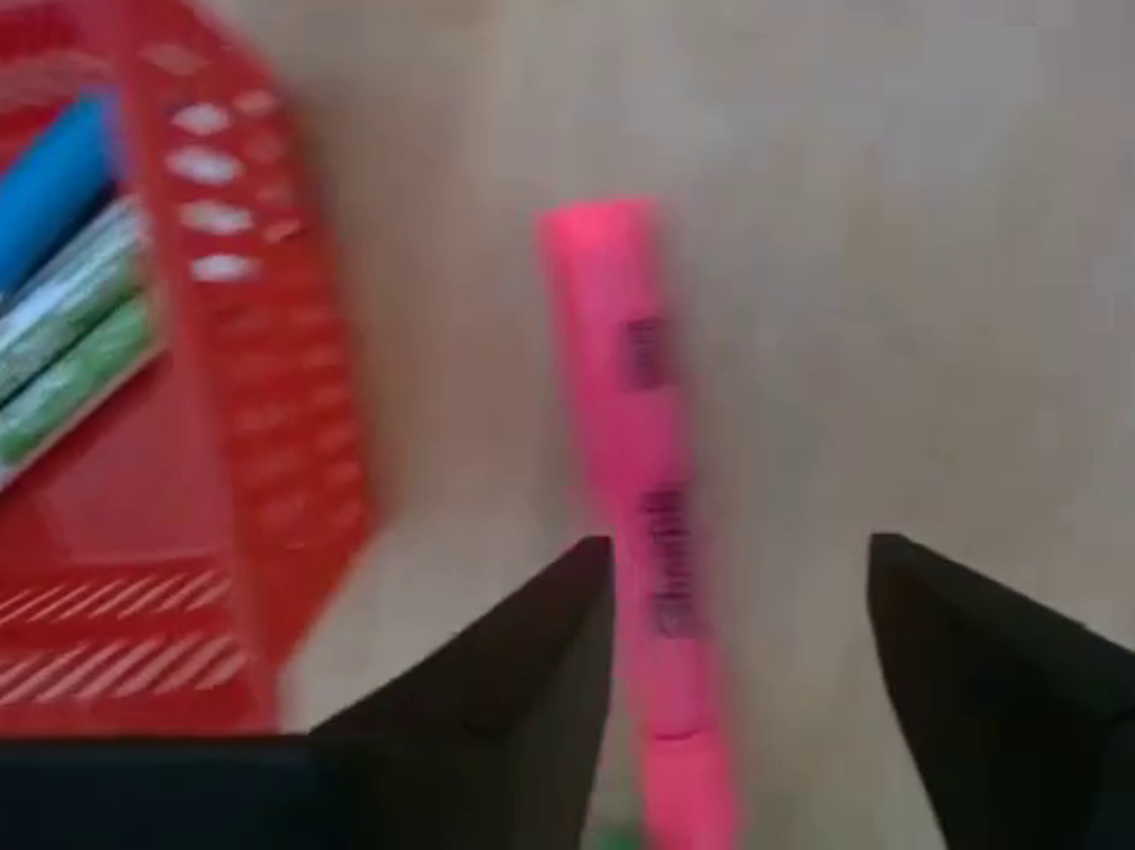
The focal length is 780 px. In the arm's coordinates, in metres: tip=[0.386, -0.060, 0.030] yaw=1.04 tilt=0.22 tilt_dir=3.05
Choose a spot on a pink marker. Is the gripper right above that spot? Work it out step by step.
Pink marker: at (652, 585)
Where the gripper would land: (732, 500)
Gap right in the picture ≈ -0.015 m
Gap up in the picture ≈ -0.014 m
Picture right, in the arm's axes = (cos(yaw), sin(yaw)) = (cos(1.04), sin(1.04)) = (0.506, 0.862)
Picture up, in the arm's axes = (-sin(yaw), cos(yaw)) = (-0.862, 0.506)
Move = gap right × picture right + gap up × picture up = -0.015 × (0.506, 0.862) + (-0.014) × (-0.862, 0.506) = (0.004, -0.020) m
New position = tip + move = (0.386, -0.060) + (0.004, -0.020) = (0.390, -0.080) m
Distance to move = √(0.004² + (-0.020)²) = 0.02040 m
Lined up (within 0.02 m)? 0.02040 ≥ 0.02, so no
